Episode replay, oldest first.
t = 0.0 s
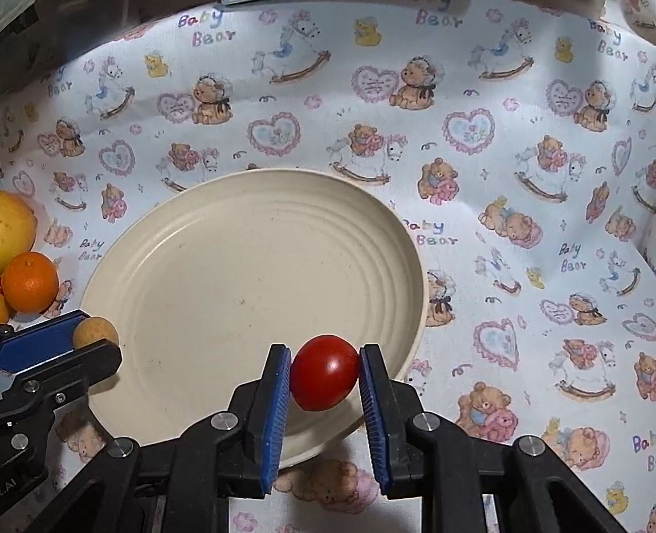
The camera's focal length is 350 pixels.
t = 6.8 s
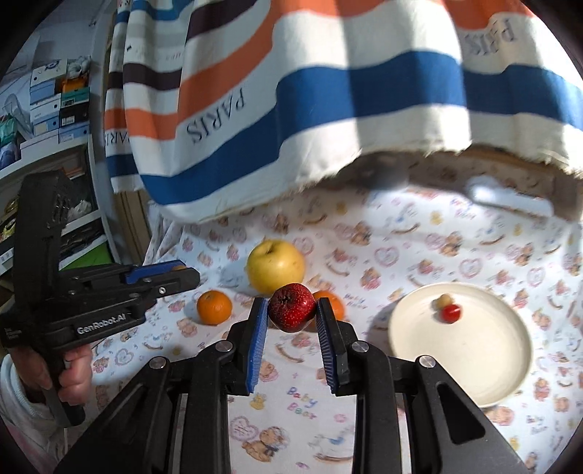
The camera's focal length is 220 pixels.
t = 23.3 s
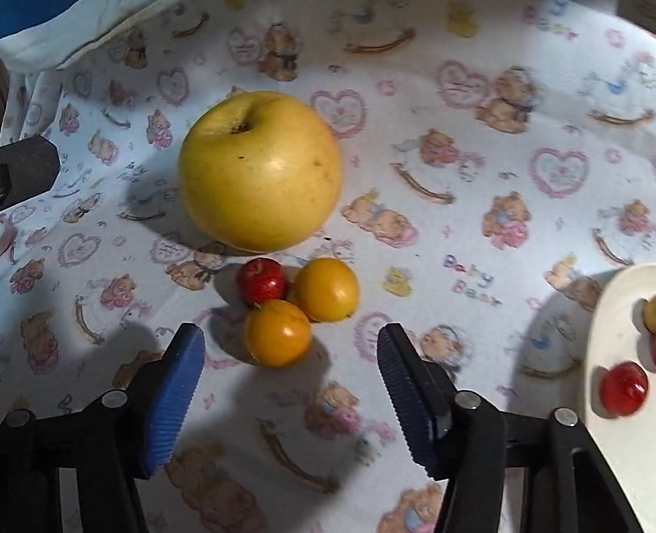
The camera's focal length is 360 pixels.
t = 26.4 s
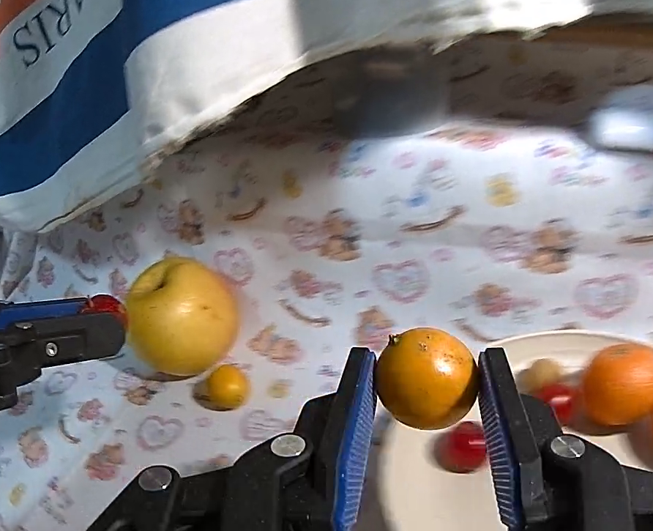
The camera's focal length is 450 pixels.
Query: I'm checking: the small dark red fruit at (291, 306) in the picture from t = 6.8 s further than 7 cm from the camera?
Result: yes
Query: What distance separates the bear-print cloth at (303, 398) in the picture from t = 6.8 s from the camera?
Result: around 17.6 cm
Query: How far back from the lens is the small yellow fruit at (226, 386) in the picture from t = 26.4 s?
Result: around 27.4 cm
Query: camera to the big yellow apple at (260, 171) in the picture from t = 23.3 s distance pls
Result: around 14.2 cm
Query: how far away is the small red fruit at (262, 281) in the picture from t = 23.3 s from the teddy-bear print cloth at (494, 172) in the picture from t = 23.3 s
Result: around 13.8 cm
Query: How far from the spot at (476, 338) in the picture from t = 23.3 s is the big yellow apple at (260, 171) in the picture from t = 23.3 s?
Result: around 12.5 cm
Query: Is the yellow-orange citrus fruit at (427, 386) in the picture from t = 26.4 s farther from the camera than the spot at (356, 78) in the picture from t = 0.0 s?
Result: no
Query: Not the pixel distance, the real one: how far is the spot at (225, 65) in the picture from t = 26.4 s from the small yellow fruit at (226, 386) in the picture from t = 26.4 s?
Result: around 18.8 cm
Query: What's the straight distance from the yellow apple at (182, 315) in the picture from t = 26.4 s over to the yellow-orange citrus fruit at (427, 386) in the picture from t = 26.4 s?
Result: around 21.5 cm
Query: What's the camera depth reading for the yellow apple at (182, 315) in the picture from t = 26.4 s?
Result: around 28.6 cm
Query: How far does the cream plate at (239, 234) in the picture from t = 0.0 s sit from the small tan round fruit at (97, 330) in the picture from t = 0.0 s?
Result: around 11.2 cm
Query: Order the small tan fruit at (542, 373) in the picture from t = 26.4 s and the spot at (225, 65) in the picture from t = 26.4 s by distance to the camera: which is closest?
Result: the spot at (225, 65) in the picture from t = 26.4 s
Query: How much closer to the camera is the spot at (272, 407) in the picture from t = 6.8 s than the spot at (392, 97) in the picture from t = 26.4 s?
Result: 8.4 cm
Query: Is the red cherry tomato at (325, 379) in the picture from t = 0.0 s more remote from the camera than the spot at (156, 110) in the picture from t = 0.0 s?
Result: no
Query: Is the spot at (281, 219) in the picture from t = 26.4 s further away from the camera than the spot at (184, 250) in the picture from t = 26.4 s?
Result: no
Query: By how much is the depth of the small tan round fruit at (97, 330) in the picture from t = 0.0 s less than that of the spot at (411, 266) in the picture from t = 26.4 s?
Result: 14.7 cm
